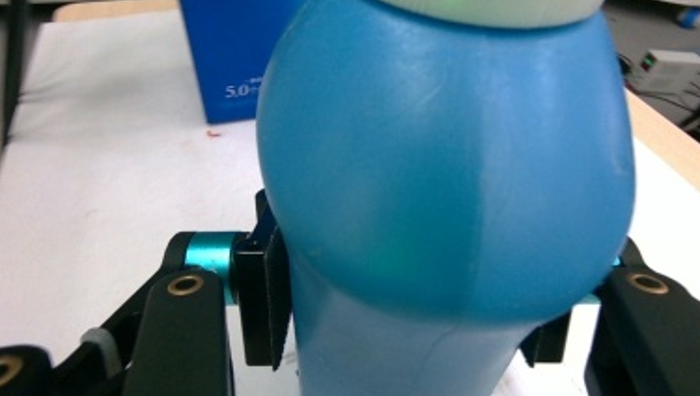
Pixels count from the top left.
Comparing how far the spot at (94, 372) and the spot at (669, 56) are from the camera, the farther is the spot at (669, 56).
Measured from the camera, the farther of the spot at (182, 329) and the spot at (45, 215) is the spot at (45, 215).
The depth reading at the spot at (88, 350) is 6 cm.
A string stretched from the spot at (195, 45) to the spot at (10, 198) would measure 16 cm.
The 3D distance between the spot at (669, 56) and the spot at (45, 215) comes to 214 cm.
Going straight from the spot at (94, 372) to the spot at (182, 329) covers 2 cm.
